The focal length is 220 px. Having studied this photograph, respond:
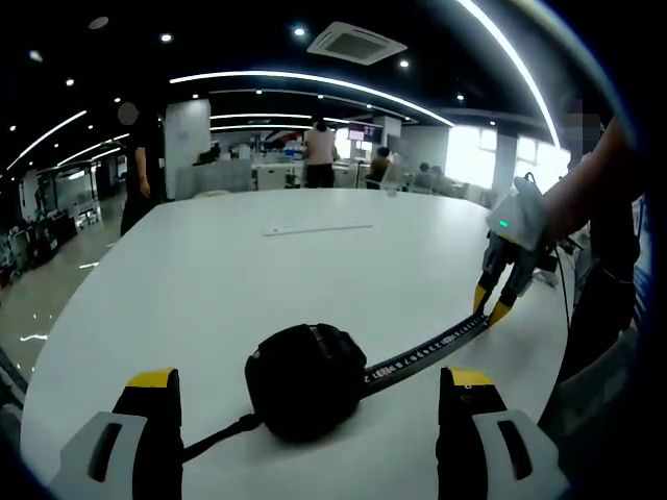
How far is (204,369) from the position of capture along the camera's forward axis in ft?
0.604

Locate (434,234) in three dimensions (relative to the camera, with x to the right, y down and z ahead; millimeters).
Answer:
(336, -85, 598)

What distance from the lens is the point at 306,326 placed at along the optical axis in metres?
0.141

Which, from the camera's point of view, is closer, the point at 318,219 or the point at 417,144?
the point at 318,219

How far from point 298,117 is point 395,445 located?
6.752 metres

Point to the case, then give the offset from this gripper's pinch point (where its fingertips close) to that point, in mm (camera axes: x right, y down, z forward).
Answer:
(307, 377), offset (-11, 7, 0)

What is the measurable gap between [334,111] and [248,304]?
22.646ft

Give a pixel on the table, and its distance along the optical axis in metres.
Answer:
[313, 250], 0.445 metres

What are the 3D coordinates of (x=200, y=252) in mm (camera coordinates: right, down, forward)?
(-249, -22, 409)

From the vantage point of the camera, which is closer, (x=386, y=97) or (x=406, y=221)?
(x=406, y=221)

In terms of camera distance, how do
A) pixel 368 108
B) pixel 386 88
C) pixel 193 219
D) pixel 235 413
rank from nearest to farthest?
pixel 235 413 < pixel 193 219 < pixel 386 88 < pixel 368 108

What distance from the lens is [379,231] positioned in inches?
22.64

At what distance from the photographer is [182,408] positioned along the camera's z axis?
0.139 meters

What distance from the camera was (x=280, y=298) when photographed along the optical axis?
0.302m

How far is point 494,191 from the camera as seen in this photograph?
3604 millimetres

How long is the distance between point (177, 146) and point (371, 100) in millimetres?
4975

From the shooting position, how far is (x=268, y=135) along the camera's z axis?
17.545 ft

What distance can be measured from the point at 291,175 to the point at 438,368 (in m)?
3.336

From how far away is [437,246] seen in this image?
51.4 cm
